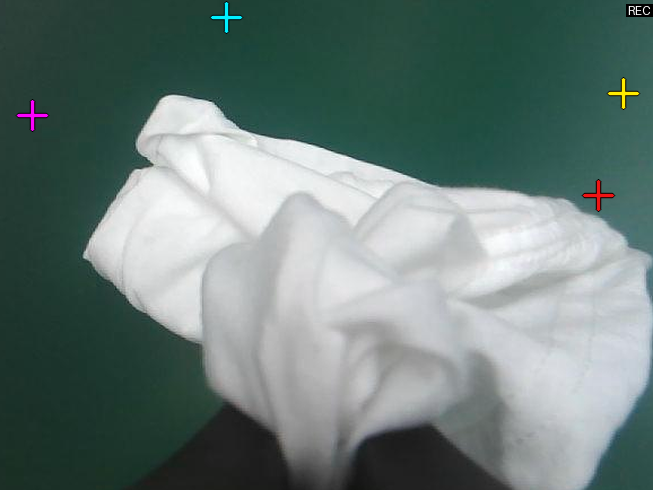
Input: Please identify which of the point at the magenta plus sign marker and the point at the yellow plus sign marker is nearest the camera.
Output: the point at the yellow plus sign marker
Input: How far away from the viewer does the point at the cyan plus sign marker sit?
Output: 14.9 inches
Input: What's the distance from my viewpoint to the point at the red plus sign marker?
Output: 10.0 inches
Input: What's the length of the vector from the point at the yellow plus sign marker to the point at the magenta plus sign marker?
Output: 16.6 inches
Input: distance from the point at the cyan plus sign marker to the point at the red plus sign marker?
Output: 10.4 inches
